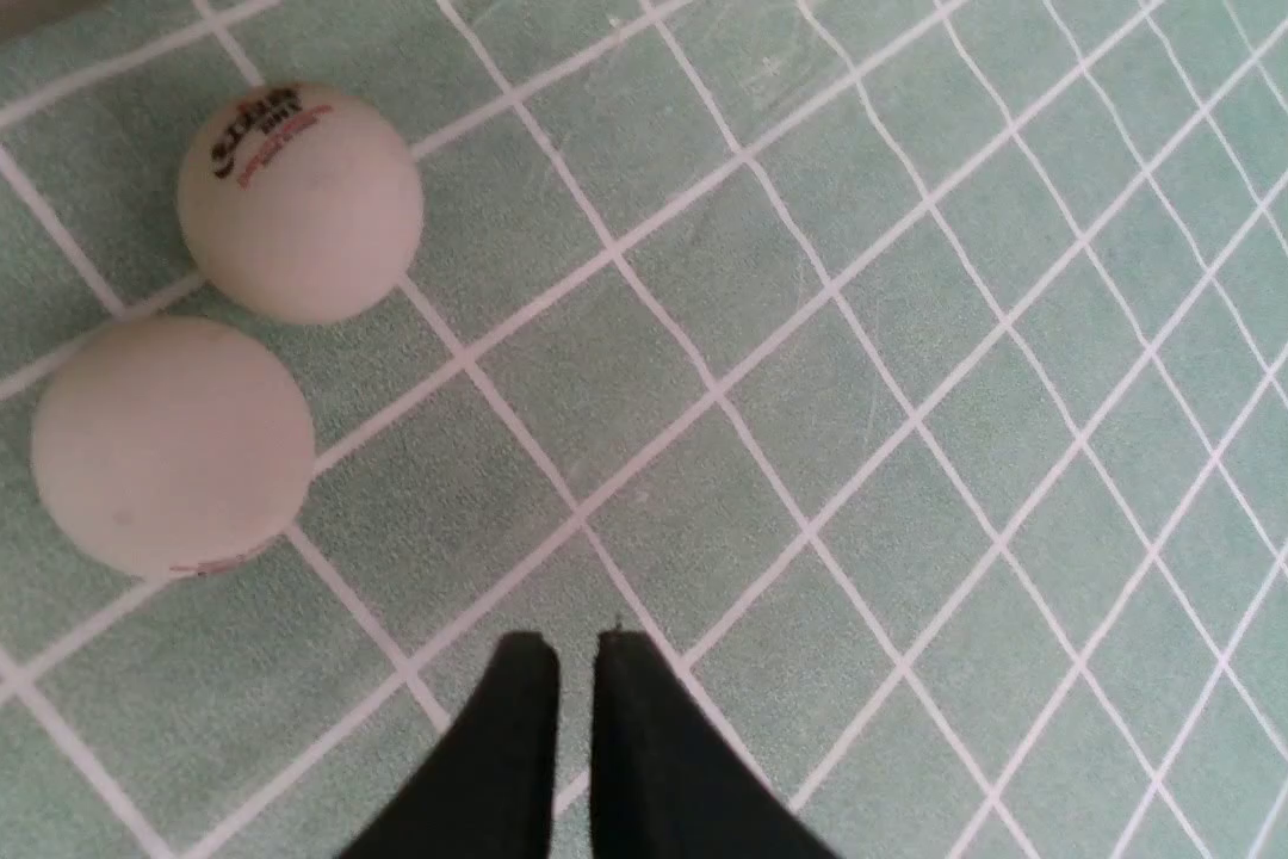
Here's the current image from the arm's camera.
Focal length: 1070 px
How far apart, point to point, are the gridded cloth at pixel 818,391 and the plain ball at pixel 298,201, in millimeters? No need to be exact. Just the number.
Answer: 136
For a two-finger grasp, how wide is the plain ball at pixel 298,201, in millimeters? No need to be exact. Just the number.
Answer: 39
